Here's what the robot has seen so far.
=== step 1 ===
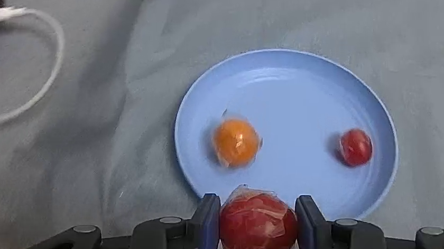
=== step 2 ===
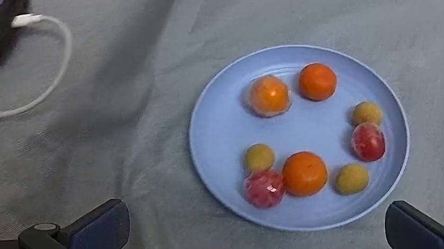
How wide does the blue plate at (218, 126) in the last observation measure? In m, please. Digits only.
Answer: 0.200
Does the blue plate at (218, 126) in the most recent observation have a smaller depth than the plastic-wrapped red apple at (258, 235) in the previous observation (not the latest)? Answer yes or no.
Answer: No
